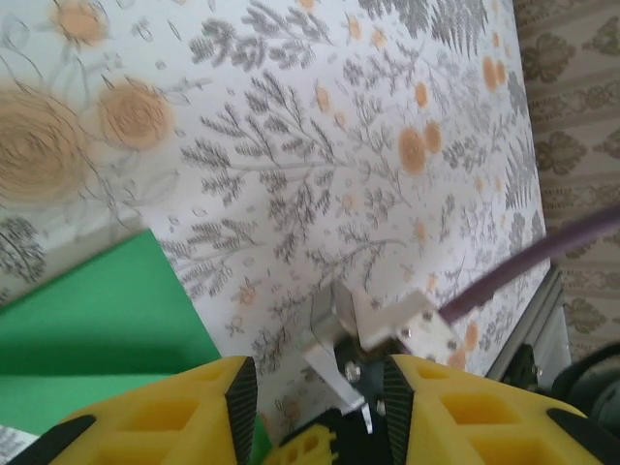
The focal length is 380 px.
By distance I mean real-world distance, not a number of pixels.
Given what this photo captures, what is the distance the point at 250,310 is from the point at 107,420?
134 millimetres

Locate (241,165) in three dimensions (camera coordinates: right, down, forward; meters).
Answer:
(-0.037, -0.035, 0.195)

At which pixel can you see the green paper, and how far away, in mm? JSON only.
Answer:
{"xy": [97, 321], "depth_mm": 143}

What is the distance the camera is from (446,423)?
60 millimetres

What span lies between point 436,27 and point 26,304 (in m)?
0.379

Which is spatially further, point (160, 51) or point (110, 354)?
point (160, 51)

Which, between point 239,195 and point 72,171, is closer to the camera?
point 72,171

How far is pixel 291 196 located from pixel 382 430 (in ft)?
0.419

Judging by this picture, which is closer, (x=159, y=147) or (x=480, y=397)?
(x=480, y=397)

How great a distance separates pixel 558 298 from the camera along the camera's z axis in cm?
62.5

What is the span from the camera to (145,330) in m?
0.156

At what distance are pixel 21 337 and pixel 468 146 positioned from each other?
39.3 cm

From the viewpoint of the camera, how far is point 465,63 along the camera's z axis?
0.395m

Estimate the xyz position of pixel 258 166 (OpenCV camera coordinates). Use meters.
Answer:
(-0.030, -0.036, 0.202)

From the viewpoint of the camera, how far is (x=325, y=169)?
23.9 centimetres

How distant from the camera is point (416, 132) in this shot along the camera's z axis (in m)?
0.319

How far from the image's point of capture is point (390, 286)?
0.934 feet

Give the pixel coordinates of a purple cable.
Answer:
(542, 256)

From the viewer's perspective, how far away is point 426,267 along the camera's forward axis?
1.061 ft

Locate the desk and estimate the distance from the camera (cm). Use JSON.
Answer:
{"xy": [291, 145], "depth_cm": 21.9}
